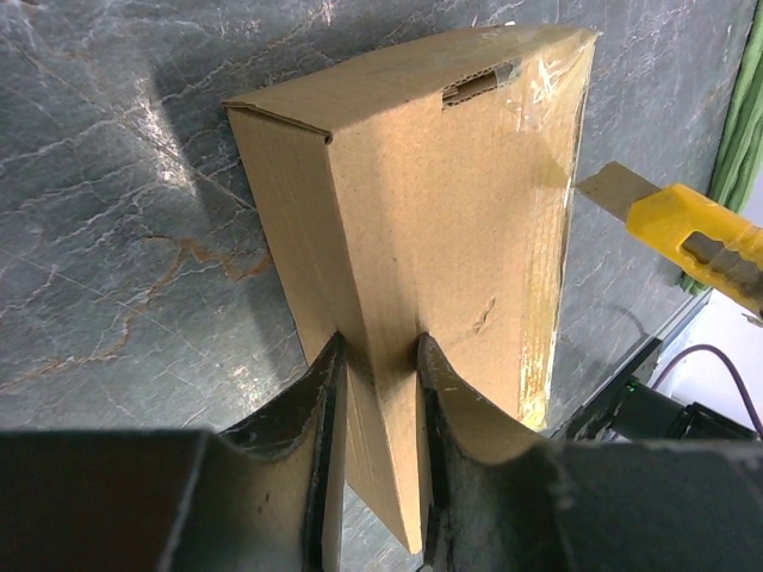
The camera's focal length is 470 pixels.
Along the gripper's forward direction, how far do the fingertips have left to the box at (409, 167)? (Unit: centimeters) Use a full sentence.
To be level with the box at (409, 167), the gripper must still advance 0.7 cm.
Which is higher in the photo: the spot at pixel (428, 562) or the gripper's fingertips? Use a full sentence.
The gripper's fingertips are higher in the photo.
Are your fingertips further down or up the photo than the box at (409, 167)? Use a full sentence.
In the photo, the fingertips appear further down.
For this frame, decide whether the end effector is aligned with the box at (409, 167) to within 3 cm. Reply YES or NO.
NO
